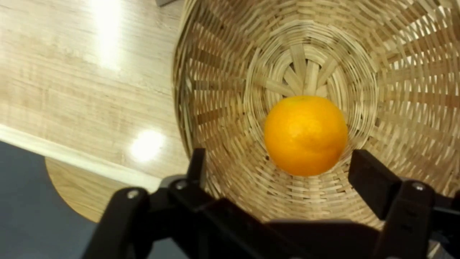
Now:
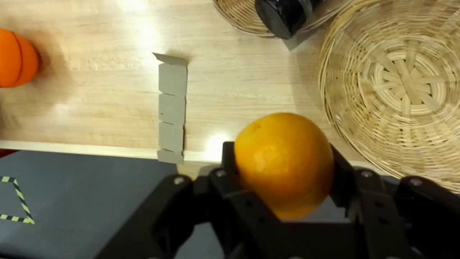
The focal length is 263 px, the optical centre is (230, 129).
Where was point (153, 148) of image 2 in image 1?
out of view
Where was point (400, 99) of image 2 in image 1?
hidden
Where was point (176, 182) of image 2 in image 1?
on the gripper
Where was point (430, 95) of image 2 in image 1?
hidden
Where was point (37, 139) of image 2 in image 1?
out of view
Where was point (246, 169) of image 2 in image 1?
moved
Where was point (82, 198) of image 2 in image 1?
out of view
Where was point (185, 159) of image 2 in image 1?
out of view
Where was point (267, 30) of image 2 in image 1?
out of view
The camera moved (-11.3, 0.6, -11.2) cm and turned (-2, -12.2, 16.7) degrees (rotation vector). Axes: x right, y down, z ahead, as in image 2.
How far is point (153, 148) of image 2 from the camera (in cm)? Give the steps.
Match in image 1: out of view, so can't triangulate
Estimated depth ≈ 44.0 cm
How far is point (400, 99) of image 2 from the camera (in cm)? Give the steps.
Match in image 1: hidden, so can't triangulate
Estimated depth ≈ 31.3 cm
